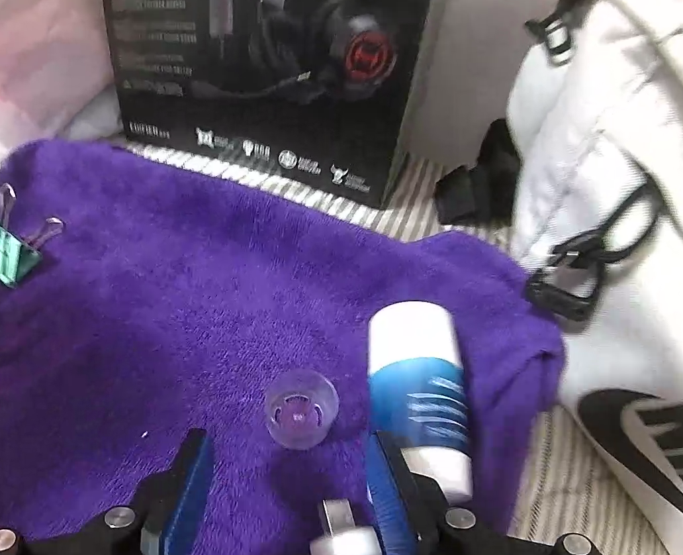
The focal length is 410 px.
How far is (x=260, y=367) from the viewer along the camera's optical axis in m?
0.168

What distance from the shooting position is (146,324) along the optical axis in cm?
17.3

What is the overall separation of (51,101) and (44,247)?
0.419 ft

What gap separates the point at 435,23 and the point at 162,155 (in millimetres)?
209

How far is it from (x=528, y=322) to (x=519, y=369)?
2.1 cm

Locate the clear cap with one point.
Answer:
(302, 409)

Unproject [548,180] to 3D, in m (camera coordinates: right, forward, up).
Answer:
(0.087, 0.153, 0.043)

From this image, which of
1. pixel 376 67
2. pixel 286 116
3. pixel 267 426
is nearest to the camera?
pixel 267 426

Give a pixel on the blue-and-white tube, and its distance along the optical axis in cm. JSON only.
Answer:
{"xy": [417, 389], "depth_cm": 13.5}

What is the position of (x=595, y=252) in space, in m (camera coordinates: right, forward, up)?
(0.092, 0.127, 0.013)

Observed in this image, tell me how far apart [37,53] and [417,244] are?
27.8 cm

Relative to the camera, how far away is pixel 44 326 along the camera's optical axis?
0.161 meters

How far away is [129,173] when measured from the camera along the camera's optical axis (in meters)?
0.207

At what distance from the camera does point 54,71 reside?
8.34 inches

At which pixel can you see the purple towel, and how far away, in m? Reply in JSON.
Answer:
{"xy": [163, 350], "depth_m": 0.166}

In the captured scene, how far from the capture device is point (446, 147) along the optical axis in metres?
0.309

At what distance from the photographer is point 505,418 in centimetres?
14.3

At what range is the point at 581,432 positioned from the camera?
6.98 inches

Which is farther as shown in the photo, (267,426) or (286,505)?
(267,426)

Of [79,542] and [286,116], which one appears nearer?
[79,542]
